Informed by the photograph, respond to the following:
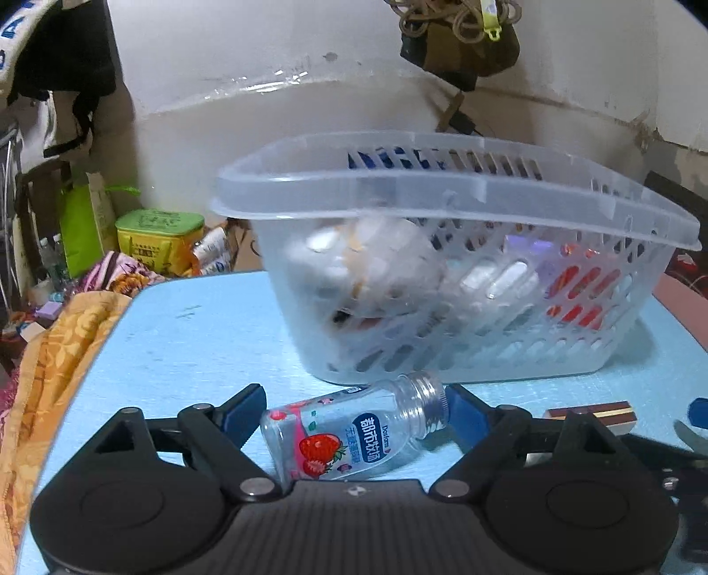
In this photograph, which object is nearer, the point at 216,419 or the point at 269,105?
the point at 216,419

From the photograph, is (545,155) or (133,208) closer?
(545,155)

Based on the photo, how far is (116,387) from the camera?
190 millimetres

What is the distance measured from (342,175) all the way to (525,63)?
1001 mm

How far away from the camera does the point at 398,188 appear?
10.6cm

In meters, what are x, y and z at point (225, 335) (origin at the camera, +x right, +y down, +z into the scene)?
(-0.098, 0.016, 0.238)

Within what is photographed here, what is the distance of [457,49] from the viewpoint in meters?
0.487

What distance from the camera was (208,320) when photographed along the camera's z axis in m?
0.253

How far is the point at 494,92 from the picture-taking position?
2.345 ft

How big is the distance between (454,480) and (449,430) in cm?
11.2

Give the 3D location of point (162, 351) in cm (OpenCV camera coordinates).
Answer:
(-14.7, 2.9, 22.3)

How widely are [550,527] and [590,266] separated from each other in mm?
135

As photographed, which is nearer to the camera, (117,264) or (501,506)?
(501,506)

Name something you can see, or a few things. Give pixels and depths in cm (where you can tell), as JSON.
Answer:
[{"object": "light blue table", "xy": [194, 336], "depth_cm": 23.6}, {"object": "green tin", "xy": [154, 235], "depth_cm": 77.4}, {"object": "clear slotted plastic basket", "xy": [456, 208]}, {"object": "orange cloth", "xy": [48, 367]}, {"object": "small clear bottle", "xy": [349, 438]}]

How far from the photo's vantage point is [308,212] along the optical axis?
0.111 m

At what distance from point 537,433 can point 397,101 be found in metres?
0.899

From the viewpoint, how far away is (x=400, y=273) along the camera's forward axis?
0.142m

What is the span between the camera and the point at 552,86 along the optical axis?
67.6cm
